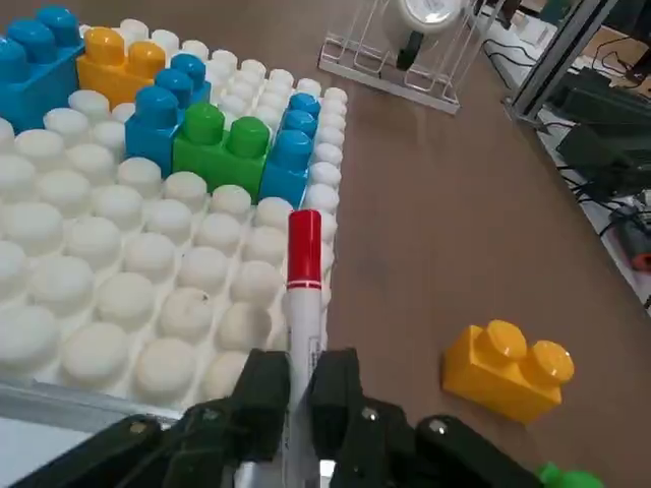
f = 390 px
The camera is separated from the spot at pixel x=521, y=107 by 0.702 meters.
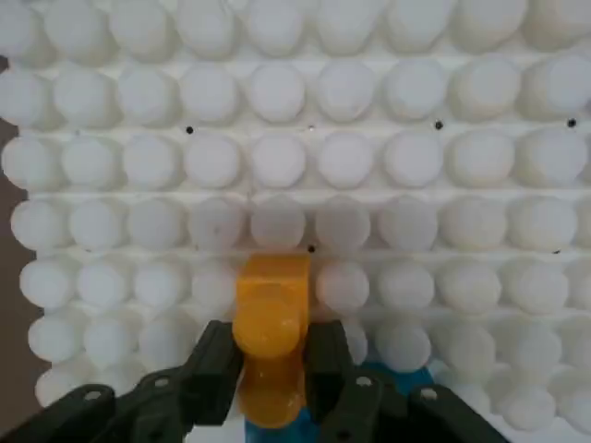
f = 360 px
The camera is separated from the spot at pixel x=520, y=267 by 0.172 meters.
